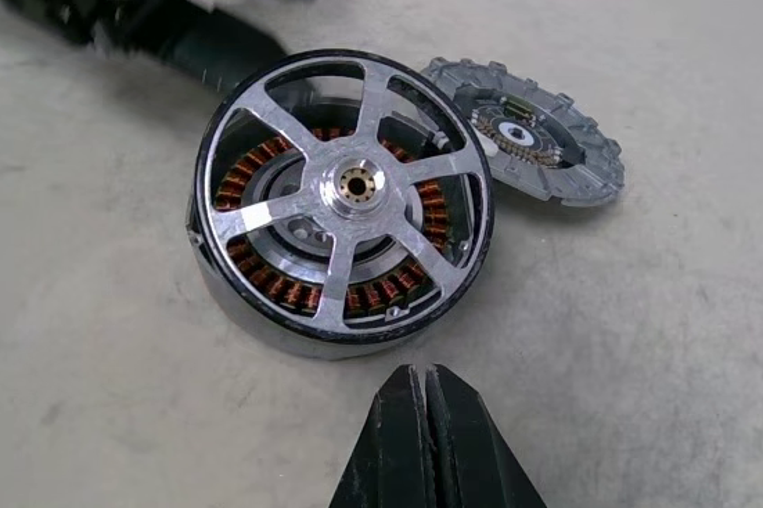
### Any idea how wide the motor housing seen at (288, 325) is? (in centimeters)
Approximately 9.4 cm

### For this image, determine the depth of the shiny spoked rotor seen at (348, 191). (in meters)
Approximately 0.171 m

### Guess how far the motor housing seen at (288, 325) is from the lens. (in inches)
Approximately 6.1 in

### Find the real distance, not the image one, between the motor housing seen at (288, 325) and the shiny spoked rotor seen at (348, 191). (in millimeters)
Approximately 48 mm

